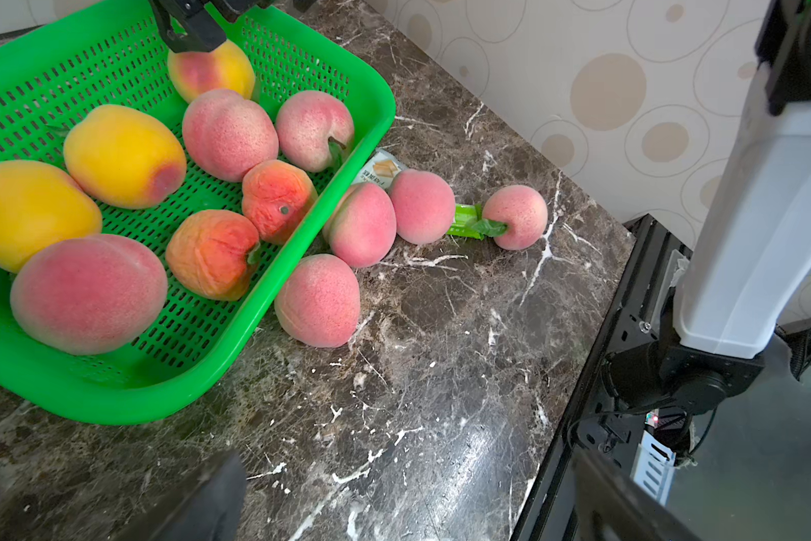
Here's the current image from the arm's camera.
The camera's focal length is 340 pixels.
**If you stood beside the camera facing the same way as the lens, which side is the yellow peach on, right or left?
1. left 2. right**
1

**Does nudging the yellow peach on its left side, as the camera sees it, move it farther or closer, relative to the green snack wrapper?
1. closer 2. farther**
1

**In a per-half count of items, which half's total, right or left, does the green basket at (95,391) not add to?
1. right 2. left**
1

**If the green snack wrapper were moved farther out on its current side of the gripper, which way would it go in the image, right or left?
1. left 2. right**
2

